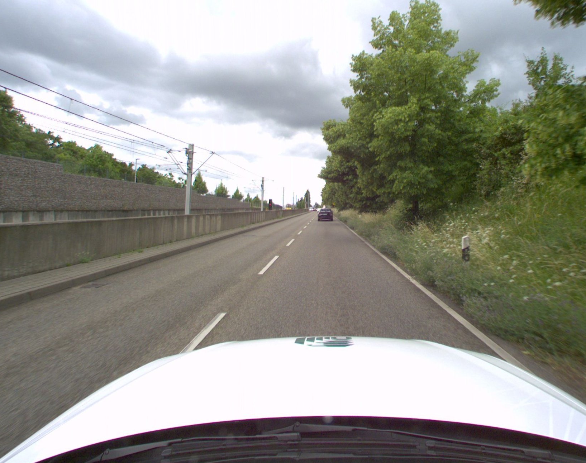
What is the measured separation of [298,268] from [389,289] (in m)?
3.10

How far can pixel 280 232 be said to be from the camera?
21.9m

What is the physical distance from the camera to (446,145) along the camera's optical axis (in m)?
15.6

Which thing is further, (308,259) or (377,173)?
(377,173)

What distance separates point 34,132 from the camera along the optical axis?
49355mm

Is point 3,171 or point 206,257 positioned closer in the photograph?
point 206,257

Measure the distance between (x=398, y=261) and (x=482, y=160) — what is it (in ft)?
19.7

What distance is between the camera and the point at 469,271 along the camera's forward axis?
5.50 metres

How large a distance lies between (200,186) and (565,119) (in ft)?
215

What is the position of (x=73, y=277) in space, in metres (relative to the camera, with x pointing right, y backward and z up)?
(-4.33, -7.38, -0.88)

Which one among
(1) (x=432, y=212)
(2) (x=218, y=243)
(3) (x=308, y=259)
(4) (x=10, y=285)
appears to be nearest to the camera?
(4) (x=10, y=285)

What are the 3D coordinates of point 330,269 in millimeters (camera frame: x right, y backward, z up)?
(985, -8721, -913)

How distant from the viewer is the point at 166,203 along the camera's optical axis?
34832 mm

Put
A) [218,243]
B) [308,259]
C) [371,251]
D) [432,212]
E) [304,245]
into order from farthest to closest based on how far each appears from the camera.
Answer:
1. [432,212]
2. [218,243]
3. [304,245]
4. [371,251]
5. [308,259]

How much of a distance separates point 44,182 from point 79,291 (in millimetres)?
16838

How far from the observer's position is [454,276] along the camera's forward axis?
17.3 ft

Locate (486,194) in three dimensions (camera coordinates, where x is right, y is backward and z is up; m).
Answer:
(7.31, -12.48, 1.39)

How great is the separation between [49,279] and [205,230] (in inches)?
417

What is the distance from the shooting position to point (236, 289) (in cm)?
683

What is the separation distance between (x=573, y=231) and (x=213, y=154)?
80.9 ft

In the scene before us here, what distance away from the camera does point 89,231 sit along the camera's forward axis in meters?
9.16

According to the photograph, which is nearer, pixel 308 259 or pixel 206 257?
pixel 308 259

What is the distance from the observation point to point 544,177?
3.86 meters
